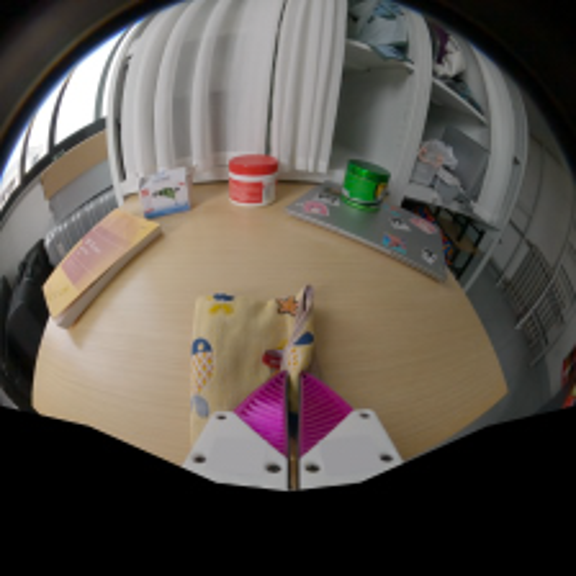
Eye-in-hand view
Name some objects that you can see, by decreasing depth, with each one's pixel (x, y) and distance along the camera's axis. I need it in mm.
white plastic bag: [433, 155]; 490 mm
green jar: [366, 183]; 379 mm
gray laptop: [397, 232]; 373 mm
red and white jar: [253, 178]; 365 mm
small white box: [168, 191]; 351 mm

